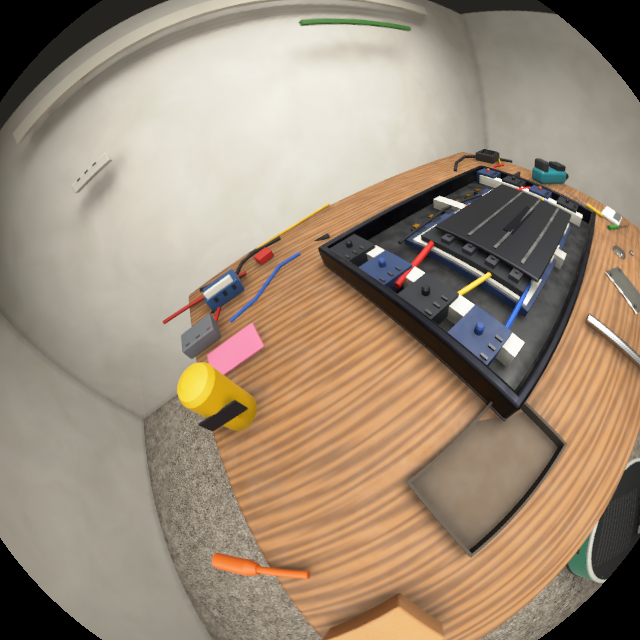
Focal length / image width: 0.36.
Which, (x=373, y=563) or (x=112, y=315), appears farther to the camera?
(x=112, y=315)

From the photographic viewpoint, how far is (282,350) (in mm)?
522

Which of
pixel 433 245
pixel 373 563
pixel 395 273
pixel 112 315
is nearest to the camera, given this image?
pixel 373 563

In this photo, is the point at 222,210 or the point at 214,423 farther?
the point at 222,210

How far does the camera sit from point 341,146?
113.7 centimetres

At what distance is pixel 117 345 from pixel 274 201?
1.333 metres

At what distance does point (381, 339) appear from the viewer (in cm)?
45.9

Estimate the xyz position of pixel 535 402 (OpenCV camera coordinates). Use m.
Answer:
(0.375, 0.144, 0.265)

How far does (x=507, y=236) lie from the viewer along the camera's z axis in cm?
41.4

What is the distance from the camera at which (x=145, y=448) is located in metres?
1.298

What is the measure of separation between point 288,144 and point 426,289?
3.716ft

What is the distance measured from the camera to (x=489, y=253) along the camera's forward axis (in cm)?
41.3

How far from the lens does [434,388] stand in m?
0.360

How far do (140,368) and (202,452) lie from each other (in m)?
0.719

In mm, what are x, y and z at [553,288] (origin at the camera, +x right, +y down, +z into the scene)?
(573, -77, 364)

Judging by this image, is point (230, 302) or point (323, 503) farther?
point (230, 302)

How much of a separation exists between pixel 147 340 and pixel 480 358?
1.632 m

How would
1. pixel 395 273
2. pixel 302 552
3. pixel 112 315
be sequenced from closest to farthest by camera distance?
pixel 302 552
pixel 395 273
pixel 112 315

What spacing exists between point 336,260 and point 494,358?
41.7cm

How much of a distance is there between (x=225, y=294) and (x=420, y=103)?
1.938m

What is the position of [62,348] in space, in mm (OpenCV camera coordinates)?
(-1675, 185, 836)

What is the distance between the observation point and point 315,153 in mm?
1102

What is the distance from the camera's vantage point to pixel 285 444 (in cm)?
38.1
